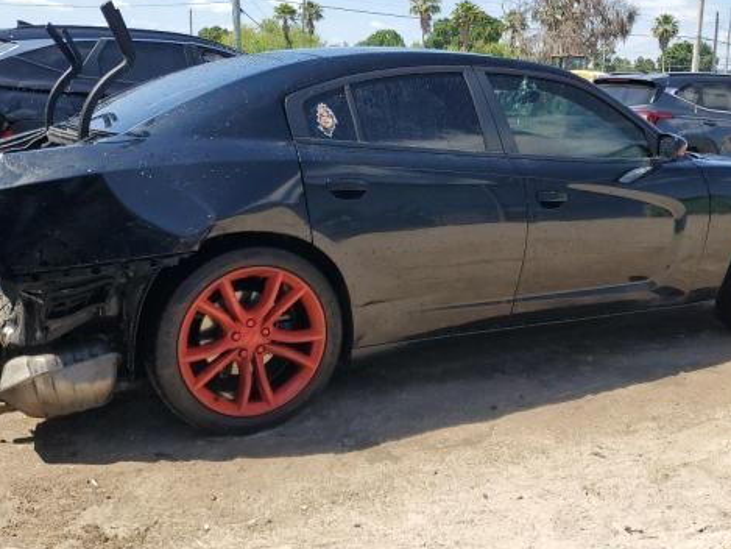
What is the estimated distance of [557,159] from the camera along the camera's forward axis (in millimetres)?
3929

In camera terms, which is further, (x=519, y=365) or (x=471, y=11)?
(x=471, y=11)

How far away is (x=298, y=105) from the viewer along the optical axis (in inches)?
135

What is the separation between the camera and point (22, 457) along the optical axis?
10.5 ft

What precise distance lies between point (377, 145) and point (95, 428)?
169cm

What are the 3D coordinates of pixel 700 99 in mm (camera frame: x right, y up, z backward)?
(3921, 2052, -9344)

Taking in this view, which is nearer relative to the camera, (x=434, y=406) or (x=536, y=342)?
(x=434, y=406)

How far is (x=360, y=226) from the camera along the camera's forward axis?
3.41 metres

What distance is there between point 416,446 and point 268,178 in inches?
49.1

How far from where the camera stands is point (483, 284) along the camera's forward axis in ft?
12.3

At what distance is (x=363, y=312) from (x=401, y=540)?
1106 millimetres

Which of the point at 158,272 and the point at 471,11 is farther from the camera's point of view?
the point at 471,11

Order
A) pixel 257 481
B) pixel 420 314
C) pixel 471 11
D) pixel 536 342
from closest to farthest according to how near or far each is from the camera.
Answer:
pixel 257 481
pixel 420 314
pixel 536 342
pixel 471 11

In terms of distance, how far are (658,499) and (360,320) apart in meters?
1.39

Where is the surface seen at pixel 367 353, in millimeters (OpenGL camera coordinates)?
(8, -351, -3616)

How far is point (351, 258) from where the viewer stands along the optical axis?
341 centimetres

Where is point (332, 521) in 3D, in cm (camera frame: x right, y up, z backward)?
(-11, -85, -279)

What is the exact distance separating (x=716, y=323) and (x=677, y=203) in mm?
1188

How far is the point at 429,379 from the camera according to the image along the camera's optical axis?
13.1 feet

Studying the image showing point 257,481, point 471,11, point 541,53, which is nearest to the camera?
point 257,481

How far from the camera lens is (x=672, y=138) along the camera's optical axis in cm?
432

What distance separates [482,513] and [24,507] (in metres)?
1.60

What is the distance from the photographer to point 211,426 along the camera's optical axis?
10.9ft
